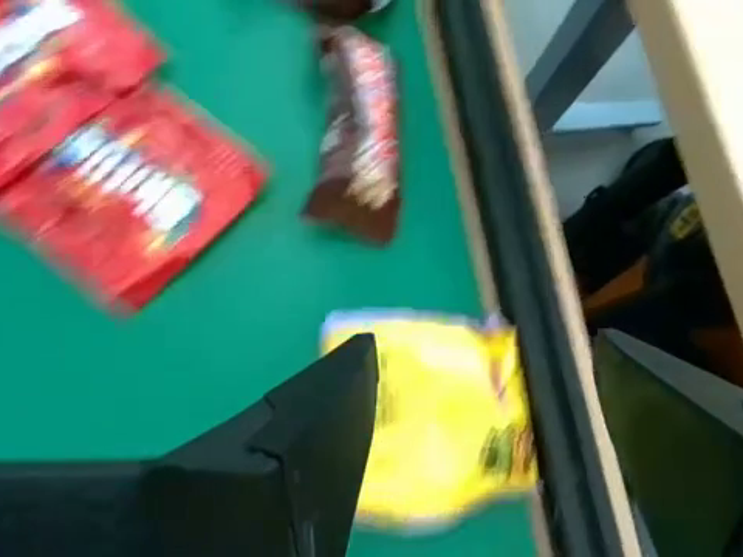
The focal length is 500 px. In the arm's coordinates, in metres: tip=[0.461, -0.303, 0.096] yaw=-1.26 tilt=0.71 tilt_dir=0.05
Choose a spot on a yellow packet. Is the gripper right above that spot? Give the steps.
Yellow packet: at (429, 418)
Going straight down, the gripper lands at: (417, 393)
Gap right in the picture ≈ 0.005 m
Gap up in the picture ≈ -0.008 m
Picture right, in the arm's axes = (cos(yaw), sin(yaw)) = (cos(-1.26), sin(-1.26)) = (0.306, -0.952)
Picture up, in the arm's axes = (-sin(yaw), cos(yaw)) = (0.952, 0.306)
Move = gap right × picture right + gap up × picture up = 0.005 × (0.306, -0.952) + (-0.008) × (0.952, 0.306) = (-0.006, -0.007) m
New position = tip + move = (0.461, -0.303) + (-0.006, -0.007) = (0.455, -0.310) m
Distance to move = √((-0.006)² + (-0.007)²) = 0.009 m
Lined up (within 0.02 m)? 0.009 < 0.02, so yes
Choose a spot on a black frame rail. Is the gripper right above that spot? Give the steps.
Black frame rail: at (506, 263)
Going straight down, the gripper lands at: (417, 393)
Gap right in the picture ≈ 0.037 m
Gap up in the picture ≈ 0.054 m
Picture right, in the arm's axes = (cos(yaw), sin(yaw)) = (cos(-1.26), sin(-1.26)) = (0.306, -0.952)
Picture up, in the arm's axes = (-sin(yaw), cos(yaw)) = (0.952, 0.306)
Move = gap right × picture right + gap up × picture up = 0.037 × (0.306, -0.952) + 0.054 × (0.952, 0.306) = (0.063, -0.019) m
New position = tip + move = (0.461, -0.303) + (0.063, -0.019) = (0.524, -0.322) m
Distance to move = √(0.063² + (-0.019)²) = 0.066 m
Lined up (within 0.02 m)? 0.066 ≥ 0.02, so no
